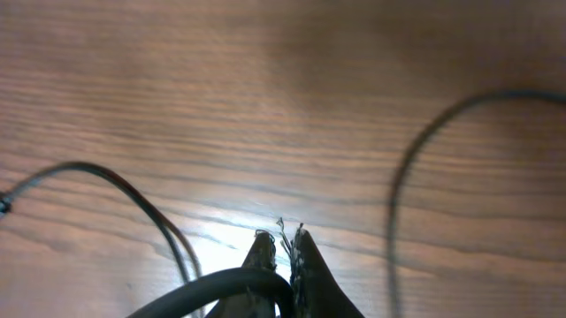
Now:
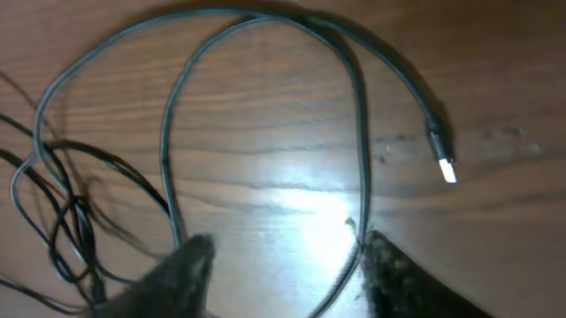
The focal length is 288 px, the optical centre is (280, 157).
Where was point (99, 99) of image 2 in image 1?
[310, 138]
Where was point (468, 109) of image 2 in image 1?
out of view
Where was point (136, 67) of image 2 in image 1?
[374, 116]
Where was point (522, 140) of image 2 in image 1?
out of view
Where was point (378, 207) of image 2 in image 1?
out of view
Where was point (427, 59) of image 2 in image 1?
out of view
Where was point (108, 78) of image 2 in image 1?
[333, 119]
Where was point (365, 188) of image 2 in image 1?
out of view
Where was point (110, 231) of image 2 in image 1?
hidden
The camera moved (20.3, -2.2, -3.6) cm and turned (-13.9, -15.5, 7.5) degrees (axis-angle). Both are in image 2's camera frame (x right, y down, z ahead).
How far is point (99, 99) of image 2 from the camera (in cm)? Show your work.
In image 1: (310, 138)
Lens distortion: small
Corrected for the turn = (310, 138) rotated by (13.9, 15.5, -7.5) degrees = (389, 51)
Disparity in x = 389 - 99 = 290 px
Pixels from centre = 389 - 280 = 109 px
Depth = (focal length * move right - pixels from centre * move ahead) / disparity = (288 * 20.3 - 109 * (-3.6)) / 290 = (5846.4 - (-392.4)) / 290 = 6238.8 / 290 = 21.5 cm
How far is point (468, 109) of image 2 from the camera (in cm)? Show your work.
In image 1: out of view, so can't triangulate
Depth by eye ~ 14.8 cm
